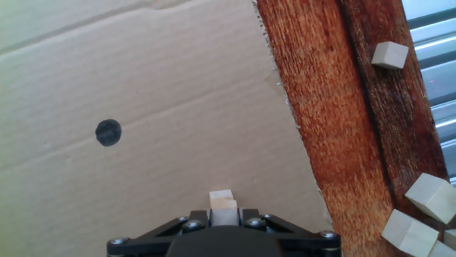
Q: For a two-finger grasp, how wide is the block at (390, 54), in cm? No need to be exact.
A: About 3 cm.
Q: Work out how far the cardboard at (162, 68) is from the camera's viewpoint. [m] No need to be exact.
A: Close to 0.27 m.
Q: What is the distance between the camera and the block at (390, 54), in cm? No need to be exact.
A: Roughly 29 cm from the viewpoint.
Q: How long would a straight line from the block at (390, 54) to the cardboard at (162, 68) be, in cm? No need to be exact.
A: approx 20 cm
